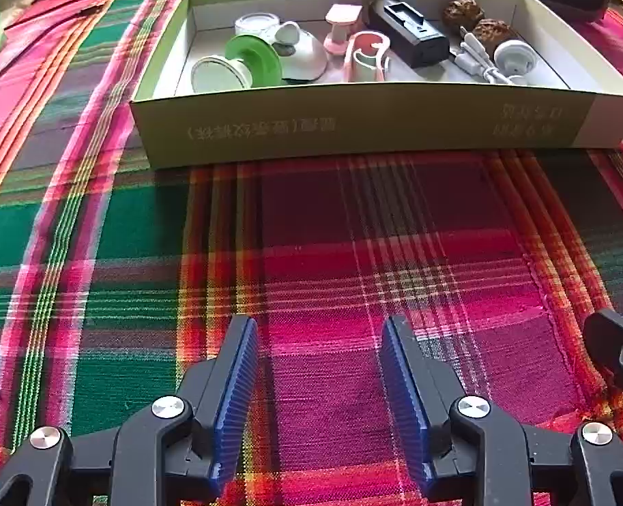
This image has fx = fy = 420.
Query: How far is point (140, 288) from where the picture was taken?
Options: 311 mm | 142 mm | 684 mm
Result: 142 mm
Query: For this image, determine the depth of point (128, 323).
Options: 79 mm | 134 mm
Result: 134 mm
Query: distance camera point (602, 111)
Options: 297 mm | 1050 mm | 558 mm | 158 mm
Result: 158 mm
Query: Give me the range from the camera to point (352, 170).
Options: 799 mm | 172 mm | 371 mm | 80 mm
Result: 172 mm
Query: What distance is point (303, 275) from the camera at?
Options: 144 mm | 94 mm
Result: 144 mm
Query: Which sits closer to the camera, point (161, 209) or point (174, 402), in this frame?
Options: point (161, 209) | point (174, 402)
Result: point (174, 402)
